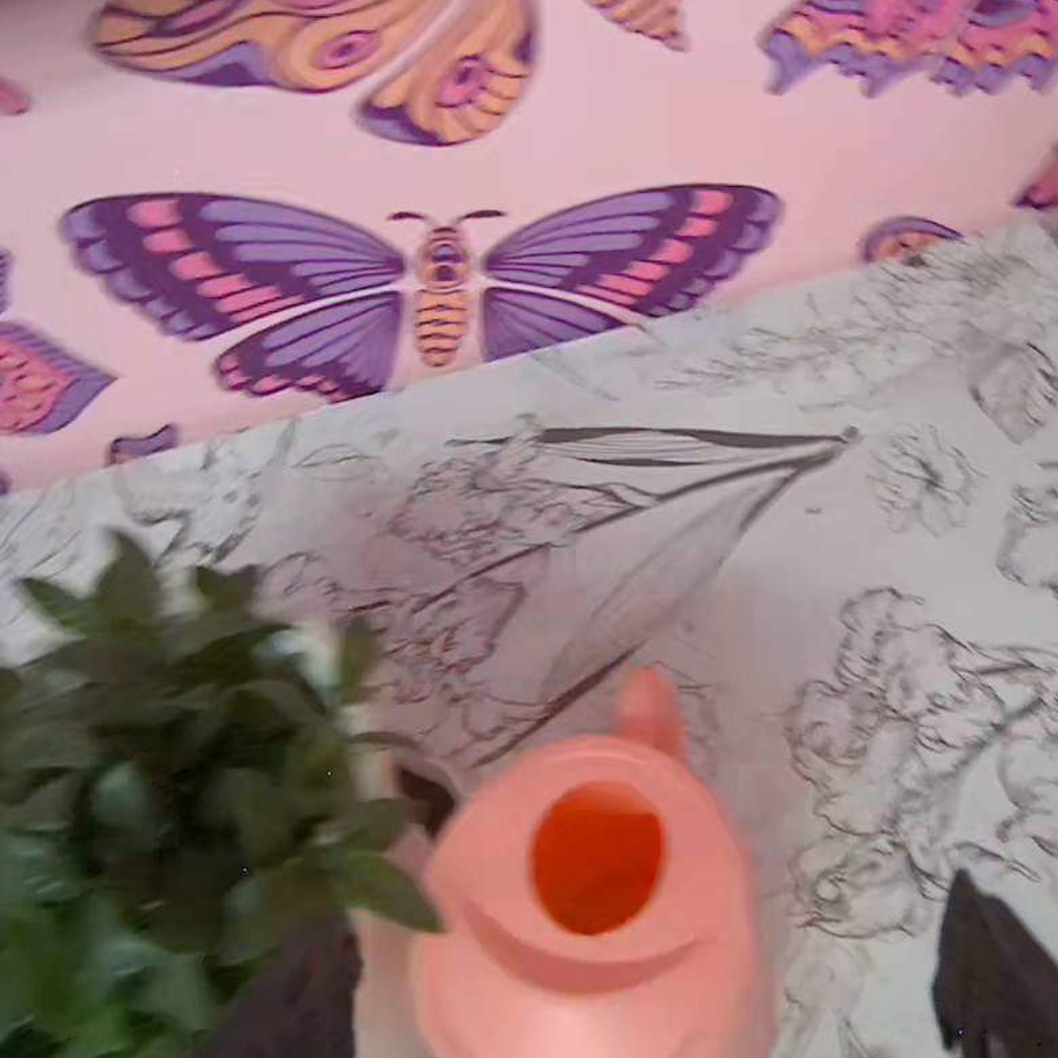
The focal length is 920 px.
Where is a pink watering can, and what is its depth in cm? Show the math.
Location: (596, 993)
Opposite edges: (422, 1034), (755, 921)
Size in the image = √((755 − 422)² + (1034 − 921)²) = 352 px
Physical size ≈ 9.0 cm
Depth = focal length × physical size ÷ size in the image = 920 × 9.0 ÷ 352 = 23.5 cm
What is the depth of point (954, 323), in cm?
52.4
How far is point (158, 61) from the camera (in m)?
0.421
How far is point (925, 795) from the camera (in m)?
0.369
